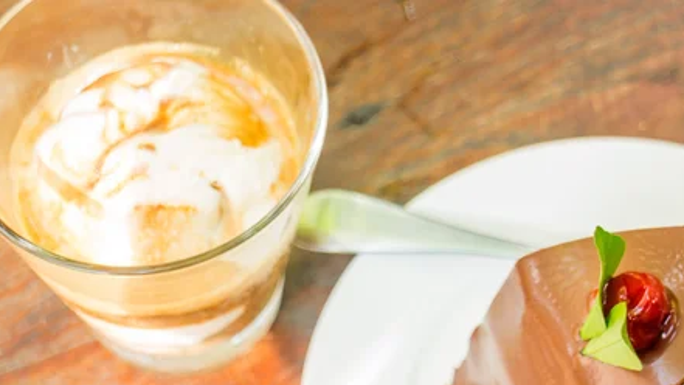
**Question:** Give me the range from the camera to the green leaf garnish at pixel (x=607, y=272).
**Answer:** The distance between the camera and the green leaf garnish at pixel (x=607, y=272) comes out to 39.6 cm.

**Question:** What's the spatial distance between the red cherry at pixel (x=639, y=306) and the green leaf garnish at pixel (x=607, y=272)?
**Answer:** The estimated distance from the green leaf garnish at pixel (x=607, y=272) to the red cherry at pixel (x=639, y=306) is 1.1 cm.

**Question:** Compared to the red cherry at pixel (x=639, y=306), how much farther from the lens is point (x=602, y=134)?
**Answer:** The offset in depth of point (x=602, y=134) relative to the red cherry at pixel (x=639, y=306) is 10.7 cm.

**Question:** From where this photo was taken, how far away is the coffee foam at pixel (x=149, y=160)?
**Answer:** Relative to the camera, the coffee foam at pixel (x=149, y=160) sits at a depth of 42.9 cm.

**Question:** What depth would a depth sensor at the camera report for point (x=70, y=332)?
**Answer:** Measured from the camera, point (x=70, y=332) is 47.3 cm away.

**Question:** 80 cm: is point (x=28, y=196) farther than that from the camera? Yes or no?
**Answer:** No.

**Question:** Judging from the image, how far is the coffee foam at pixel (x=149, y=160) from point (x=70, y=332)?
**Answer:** As the crow flies, the coffee foam at pixel (x=149, y=160) to point (x=70, y=332) is 7.0 cm.

